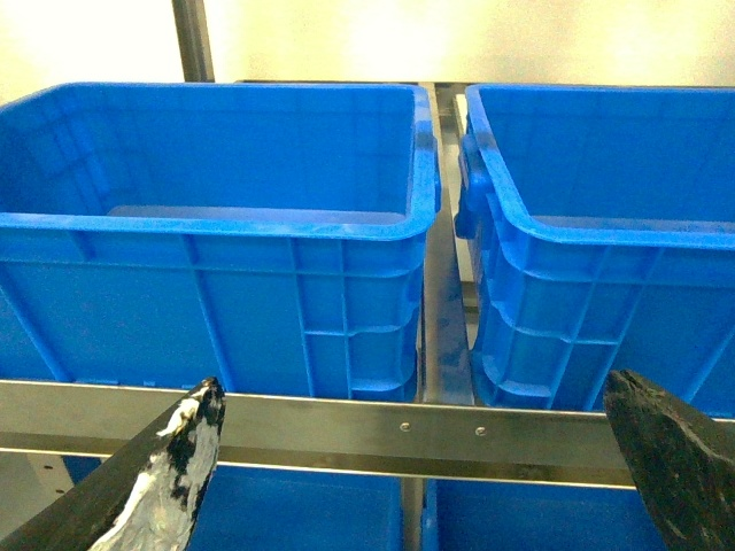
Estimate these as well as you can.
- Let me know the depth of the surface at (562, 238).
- 24.1 cm
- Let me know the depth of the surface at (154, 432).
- 7.8 cm
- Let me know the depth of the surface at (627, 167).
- 52.8 cm
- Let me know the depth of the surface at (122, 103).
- 52.6 cm
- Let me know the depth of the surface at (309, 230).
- 25.2 cm
